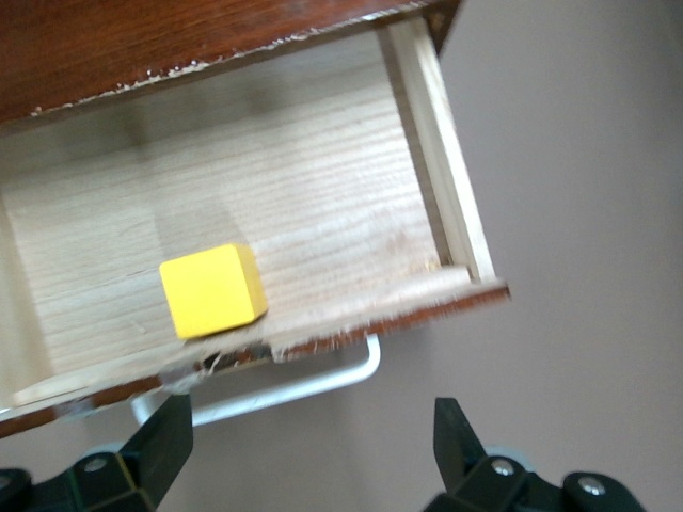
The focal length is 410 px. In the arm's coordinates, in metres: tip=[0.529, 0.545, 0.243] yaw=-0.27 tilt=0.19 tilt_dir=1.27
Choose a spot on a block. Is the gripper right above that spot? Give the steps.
Block: pixel (211, 290)
Spot straight below the gripper: (330, 336)
Offset right in the image ≈ -0.068 m
Offset up in the image ≈ 0.047 m
Image right, in the arm's axes = (cos(yaw), sin(yaw)) = (cos(-0.27), sin(-0.27)) = (0.964, -0.267)
Image up, in the arm's axes = (-sin(yaw), cos(yaw)) = (0.267, 0.964)
Move = offset right * image right + offset up * image up = -0.068 * (0.964, -0.267) + 0.047 * (0.267, 0.964) = (-0.053, 0.063) m
Goal = tip + move = (0.529, 0.545) + (-0.053, 0.063) = (0.476, 0.608) m
Length of the move = sqrt((-0.053)^2 + 0.063^2) = 0.082 m
Lined up (within 0.02 m)? 0.082 >= 0.02, so no
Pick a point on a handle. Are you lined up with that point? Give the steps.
Handle: pixel (310, 384)
Spot straight below the gripper: (330, 336)
Offset right in the image ≈ -0.011 m
Offset up in the image ≈ -0.017 m
Image right, in the arm's axes = (cos(yaw), sin(yaw)) = (cos(-0.27), sin(-0.27)) = (0.964, -0.267)
Image up, in the arm's axes = (-sin(yaw), cos(yaw)) = (0.267, 0.964)
Move = offset right * image right + offset up * image up = -0.011 * (0.964, -0.267) + (-0.017) * (0.267, 0.964) = (-0.015, -0.013) m
Goal = tip + move = (0.529, 0.545) + (-0.015, -0.013) = (0.514, 0.532) m
Length of the move = sqrt((-0.015)^2 + (-0.013)^2) = 0.01985 m
Lined up (within 0.02 m)? 0.01985 < 0.02, so yes
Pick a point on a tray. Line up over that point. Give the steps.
Tray: pixel (320, 192)
Spot straight below the gripper: (330, 336)
Offset right in the image ≈ -0.003 m
Offset up in the image ≈ 0.117 m
Image right, in the arm's axes = (cos(yaw), sin(yaw)) = (cos(-0.27), sin(-0.27)) = (0.964, -0.267)
Image up, in the arm's axes = (-sin(yaw), cos(yaw)) = (0.267, 0.964)
Move = offset right * image right + offset up * image up = -0.003 * (0.964, -0.267) + 0.117 * (0.267, 0.964) = (0.028, 0.114) m
Goal = tip + move = (0.529, 0.545) + (0.028, 0.114) = (0.557, 0.659) m
Length of the move = sqrt(0.028^2 + 0.114^2) = 0.117 m
Lined up before moving (within 0.02 m)? 0.117 >= 0.02, so no
